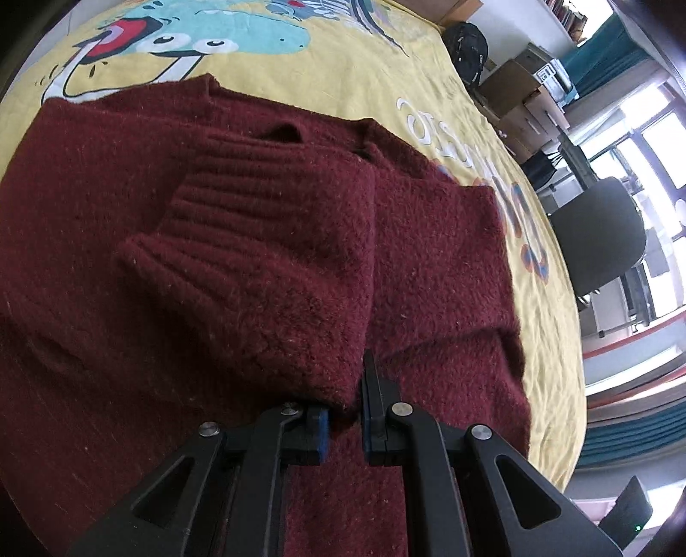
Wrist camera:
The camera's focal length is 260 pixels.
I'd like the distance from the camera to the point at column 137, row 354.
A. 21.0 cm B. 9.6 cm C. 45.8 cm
B
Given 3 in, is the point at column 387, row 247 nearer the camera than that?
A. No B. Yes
A
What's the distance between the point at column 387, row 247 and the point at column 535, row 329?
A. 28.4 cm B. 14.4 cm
A
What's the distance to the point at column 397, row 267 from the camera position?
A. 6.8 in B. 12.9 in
A
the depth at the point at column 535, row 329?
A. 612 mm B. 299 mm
B
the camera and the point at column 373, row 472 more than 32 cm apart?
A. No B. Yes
A
